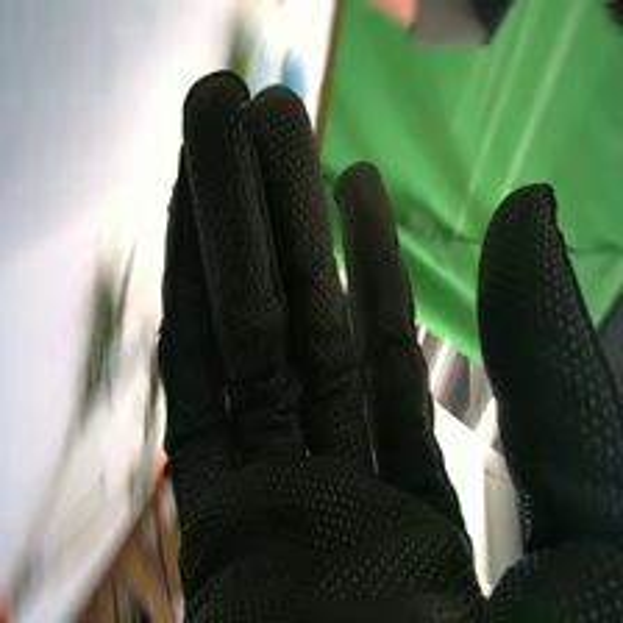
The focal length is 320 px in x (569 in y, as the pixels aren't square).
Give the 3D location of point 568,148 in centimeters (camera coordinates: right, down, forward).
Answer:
(90.5, -32.2, 110.9)

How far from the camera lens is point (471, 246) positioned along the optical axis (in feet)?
4.457

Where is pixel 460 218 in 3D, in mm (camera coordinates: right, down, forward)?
(619, -218, 1329)

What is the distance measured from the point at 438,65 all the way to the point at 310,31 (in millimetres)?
993

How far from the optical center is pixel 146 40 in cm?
16.9

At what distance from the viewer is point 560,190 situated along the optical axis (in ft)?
3.752

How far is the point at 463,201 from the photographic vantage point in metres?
1.309

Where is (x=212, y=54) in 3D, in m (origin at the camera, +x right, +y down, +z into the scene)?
(-0.073, -0.102, 0.223)

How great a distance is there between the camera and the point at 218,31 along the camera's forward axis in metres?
0.223

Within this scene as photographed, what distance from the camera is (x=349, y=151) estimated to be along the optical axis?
1436mm

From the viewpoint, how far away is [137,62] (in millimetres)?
168

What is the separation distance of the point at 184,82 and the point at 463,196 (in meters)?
1.319

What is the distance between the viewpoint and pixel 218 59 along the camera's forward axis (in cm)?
22.9

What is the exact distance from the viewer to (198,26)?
202 millimetres
